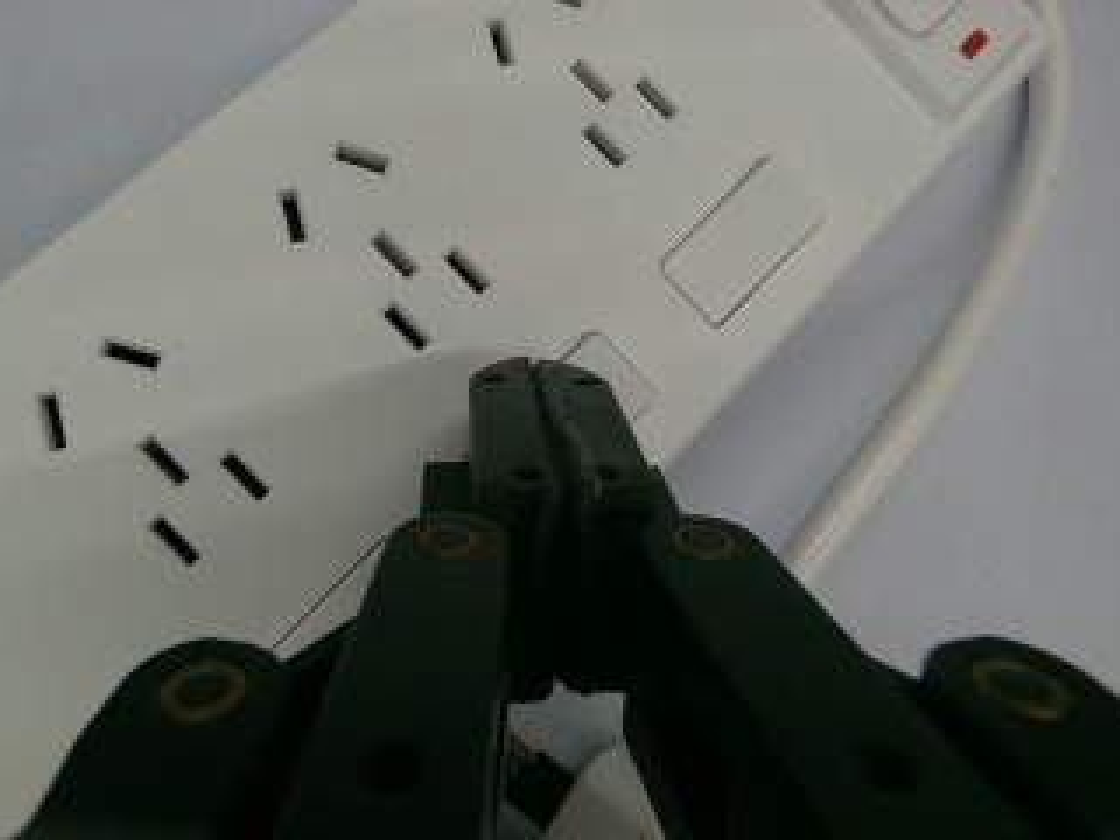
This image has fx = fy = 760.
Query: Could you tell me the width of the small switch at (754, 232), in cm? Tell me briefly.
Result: roughly 1.4 centimetres
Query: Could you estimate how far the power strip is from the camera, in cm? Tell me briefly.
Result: That's 12.0 centimetres.
